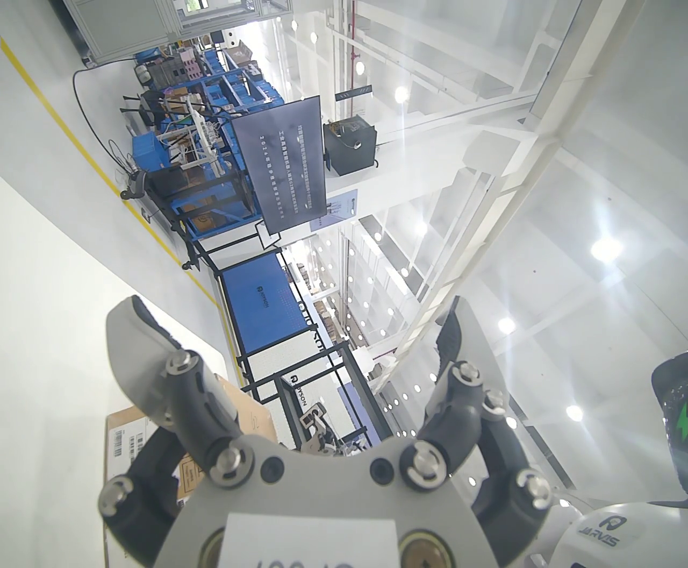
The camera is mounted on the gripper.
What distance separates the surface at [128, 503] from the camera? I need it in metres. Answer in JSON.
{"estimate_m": 0.063}
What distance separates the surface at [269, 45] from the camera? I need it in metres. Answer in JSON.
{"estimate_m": 4.684}
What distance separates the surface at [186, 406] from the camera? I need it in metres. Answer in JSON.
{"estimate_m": 0.071}
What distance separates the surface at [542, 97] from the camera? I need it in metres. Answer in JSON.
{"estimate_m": 3.605}
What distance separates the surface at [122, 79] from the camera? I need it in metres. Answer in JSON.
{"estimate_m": 3.031}
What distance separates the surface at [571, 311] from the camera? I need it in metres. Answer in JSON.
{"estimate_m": 4.274}
